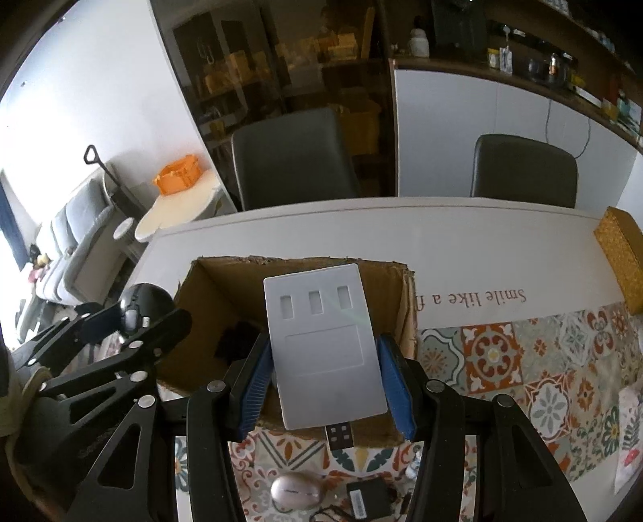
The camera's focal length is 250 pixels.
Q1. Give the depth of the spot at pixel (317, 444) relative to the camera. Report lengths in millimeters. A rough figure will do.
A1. 256 millimeters

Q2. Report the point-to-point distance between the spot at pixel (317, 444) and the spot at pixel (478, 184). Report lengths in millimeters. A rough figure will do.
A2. 574 millimeters

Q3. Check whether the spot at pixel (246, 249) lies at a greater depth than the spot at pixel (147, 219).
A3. nope

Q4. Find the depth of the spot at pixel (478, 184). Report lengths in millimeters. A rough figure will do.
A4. 447 millimeters

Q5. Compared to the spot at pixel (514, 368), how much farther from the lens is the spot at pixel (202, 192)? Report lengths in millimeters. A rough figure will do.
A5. 950 millimeters

